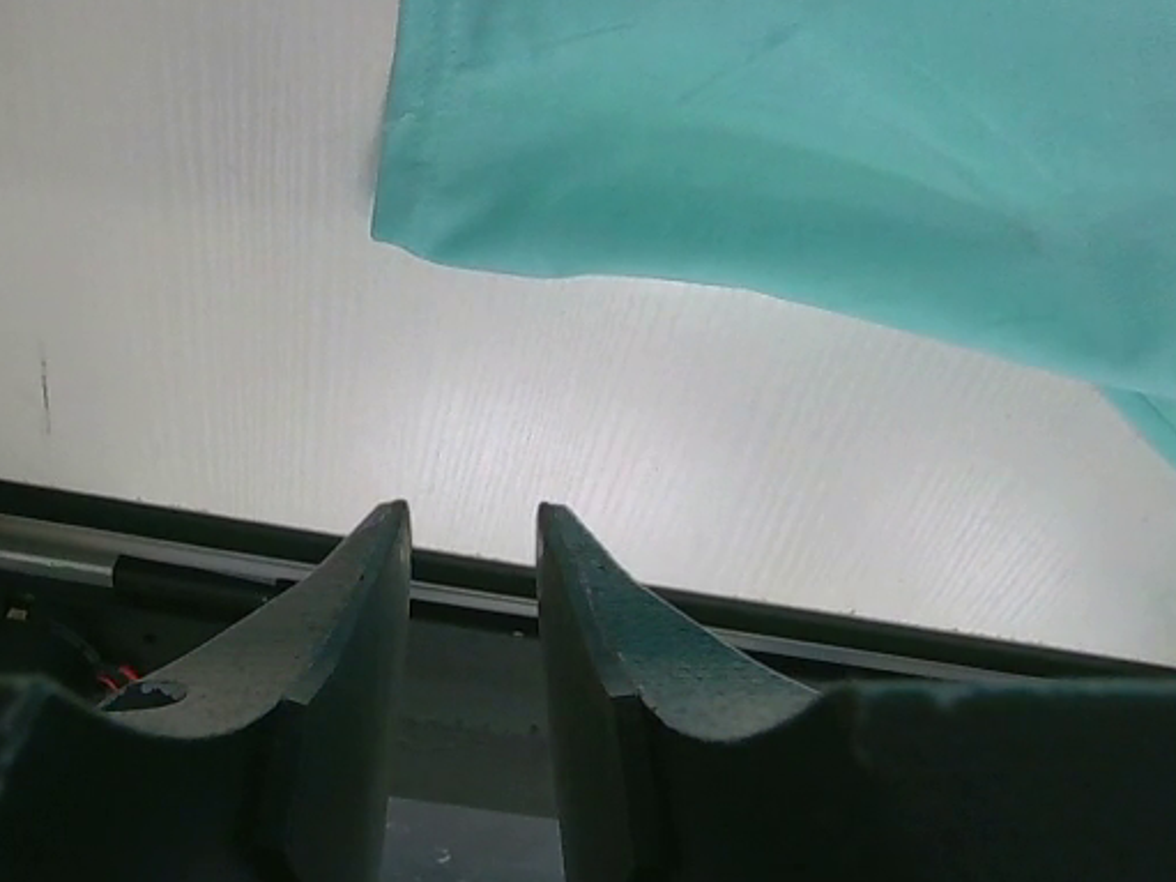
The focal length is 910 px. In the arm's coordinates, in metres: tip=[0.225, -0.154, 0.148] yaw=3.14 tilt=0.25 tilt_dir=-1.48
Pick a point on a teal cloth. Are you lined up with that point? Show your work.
Teal cloth: at (884, 86)
Going straight down, the gripper lands at: (486, 196)
Error right in the picture ≈ 0.103 m
Error up in the picture ≈ 0.033 m
Picture right, in the arm's axes = (cos(yaw), sin(yaw)) = (cos(3.14), sin(3.14)) = (-1.000, 0.002)
Picture up, in the arm's axes = (-sin(yaw), cos(yaw)) = (-0.002, -1.000)
Move = error right · picture right + error up · picture up = 0.103 · (-1.000, 0.002) + 0.033 · (-0.002, -1.000) = (-0.103, -0.033) m
Goal = tip + move = (0.225, -0.154) + (-0.103, -0.033) = (0.122, -0.187) m
Length of the move = √((-0.103)² + (-0.033)²) = 0.108 m
Lined up (within 0.02 m)? 0.108 ≥ 0.02, so no
